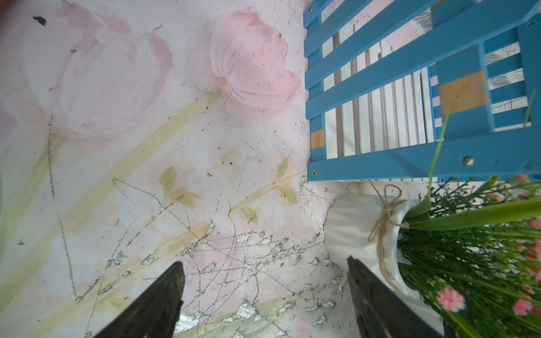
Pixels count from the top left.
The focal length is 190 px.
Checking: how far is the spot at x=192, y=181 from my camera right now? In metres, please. 0.166 meters
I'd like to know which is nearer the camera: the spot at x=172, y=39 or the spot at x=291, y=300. The spot at x=172, y=39
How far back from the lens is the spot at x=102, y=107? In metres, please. 0.142 meters
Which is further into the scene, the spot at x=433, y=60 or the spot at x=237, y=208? The spot at x=237, y=208
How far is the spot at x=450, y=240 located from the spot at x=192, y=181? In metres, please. 0.224 meters
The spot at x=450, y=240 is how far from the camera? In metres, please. 0.158 meters
